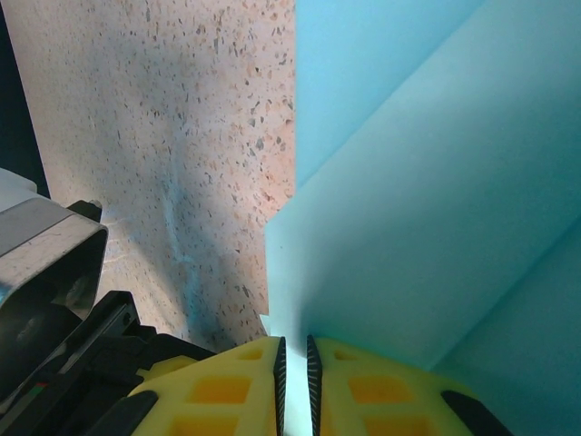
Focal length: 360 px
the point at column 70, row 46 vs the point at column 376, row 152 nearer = the point at column 376, row 152
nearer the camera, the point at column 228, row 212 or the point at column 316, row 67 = the point at column 316, row 67
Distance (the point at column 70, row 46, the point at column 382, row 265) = 275 mm
